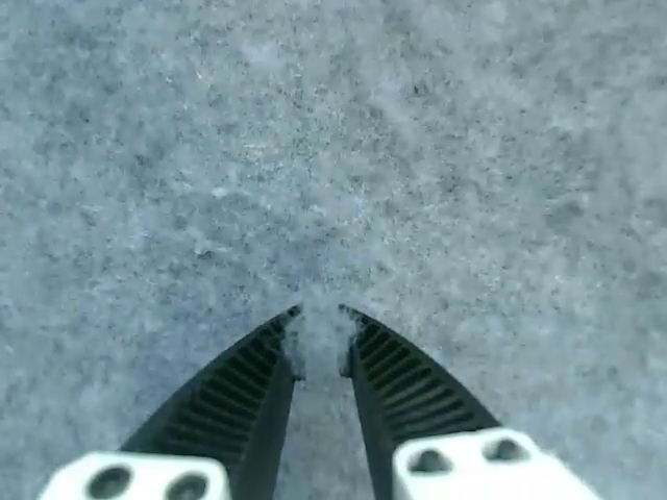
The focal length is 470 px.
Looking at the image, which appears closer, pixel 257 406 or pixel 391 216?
pixel 257 406

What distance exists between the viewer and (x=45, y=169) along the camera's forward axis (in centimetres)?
13.8

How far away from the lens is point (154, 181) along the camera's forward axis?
0.14 metres

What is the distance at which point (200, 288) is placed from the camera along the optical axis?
0.13 meters

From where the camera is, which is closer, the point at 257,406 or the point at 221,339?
the point at 257,406

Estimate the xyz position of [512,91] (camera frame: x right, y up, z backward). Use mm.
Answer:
(49, 43, -130)

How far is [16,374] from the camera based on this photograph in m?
0.14

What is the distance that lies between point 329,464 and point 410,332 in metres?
0.04

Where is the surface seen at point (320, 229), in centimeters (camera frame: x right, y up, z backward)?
(-0.4, 0.6, -13.2)

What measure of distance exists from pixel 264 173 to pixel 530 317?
8.3cm

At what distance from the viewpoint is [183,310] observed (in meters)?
0.13

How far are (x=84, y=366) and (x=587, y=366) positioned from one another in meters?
0.14

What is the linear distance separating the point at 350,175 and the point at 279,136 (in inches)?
0.91

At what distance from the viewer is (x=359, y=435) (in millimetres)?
130

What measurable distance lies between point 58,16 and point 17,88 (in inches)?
0.97

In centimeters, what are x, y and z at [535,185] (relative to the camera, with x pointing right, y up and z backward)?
(5.5, 1.7, -12.8)

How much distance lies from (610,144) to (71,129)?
0.498ft

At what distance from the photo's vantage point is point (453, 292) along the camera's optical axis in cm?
12.9

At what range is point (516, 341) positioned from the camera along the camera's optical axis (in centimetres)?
12.8

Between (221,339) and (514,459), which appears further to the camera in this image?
(221,339)

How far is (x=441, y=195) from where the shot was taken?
13.0 centimetres
